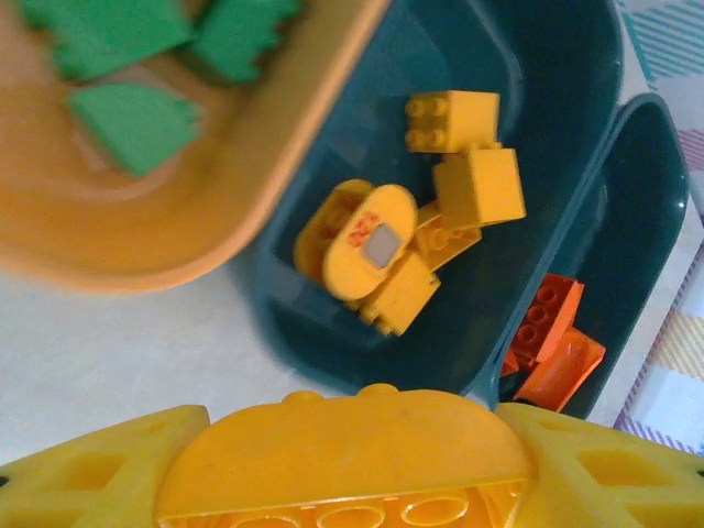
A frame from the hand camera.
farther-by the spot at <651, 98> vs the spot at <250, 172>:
12.1 centimetres
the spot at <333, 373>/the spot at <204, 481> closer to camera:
The spot at <204, 481>
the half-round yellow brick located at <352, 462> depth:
6.5 centimetres
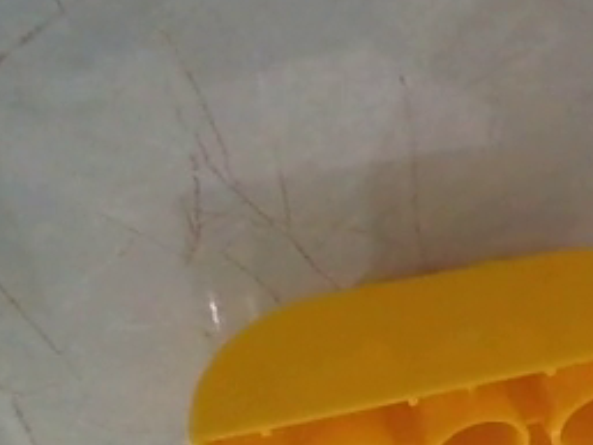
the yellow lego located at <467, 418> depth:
10.3 centimetres
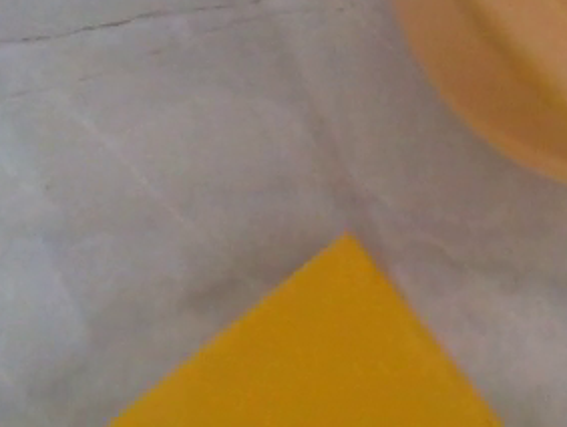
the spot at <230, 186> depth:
12.8 centimetres
